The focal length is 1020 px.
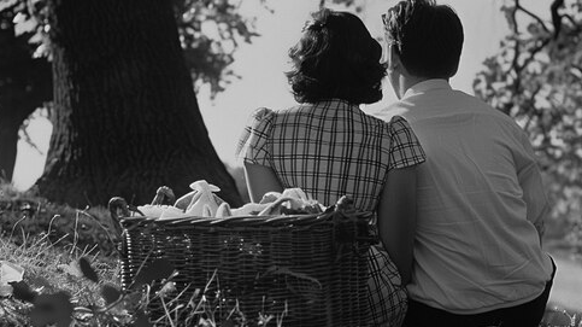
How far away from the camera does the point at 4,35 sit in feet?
68.3

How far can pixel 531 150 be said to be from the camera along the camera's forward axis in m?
4.27

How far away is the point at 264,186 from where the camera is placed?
4062 mm

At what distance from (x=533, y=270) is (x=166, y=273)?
1.66 m

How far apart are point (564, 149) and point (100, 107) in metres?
8.96

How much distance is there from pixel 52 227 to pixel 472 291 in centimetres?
323

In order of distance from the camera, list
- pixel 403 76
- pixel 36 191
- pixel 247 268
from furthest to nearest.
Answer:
pixel 36 191, pixel 403 76, pixel 247 268

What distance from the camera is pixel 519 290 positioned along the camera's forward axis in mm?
4177

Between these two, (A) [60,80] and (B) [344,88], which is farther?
(A) [60,80]

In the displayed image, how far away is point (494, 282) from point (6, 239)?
2888 mm

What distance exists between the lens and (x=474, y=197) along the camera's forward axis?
4064mm

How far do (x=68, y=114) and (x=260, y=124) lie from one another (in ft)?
12.9

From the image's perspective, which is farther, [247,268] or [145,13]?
[145,13]

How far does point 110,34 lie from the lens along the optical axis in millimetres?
7627

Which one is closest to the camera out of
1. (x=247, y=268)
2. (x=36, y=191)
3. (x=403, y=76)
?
(x=247, y=268)

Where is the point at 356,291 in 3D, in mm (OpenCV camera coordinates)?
(242, 476, 3810)

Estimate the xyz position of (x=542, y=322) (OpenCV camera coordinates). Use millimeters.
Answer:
(1290, 815, 5225)

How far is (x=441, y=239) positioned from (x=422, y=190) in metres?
0.21

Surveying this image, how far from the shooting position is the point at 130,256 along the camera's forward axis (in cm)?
379

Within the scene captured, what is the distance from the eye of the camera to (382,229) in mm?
3986

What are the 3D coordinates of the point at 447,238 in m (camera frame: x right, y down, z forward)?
(0.63, 0.30, 4.09)

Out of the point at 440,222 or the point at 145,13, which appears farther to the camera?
the point at 145,13

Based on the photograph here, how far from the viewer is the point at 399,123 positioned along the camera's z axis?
4.00 metres
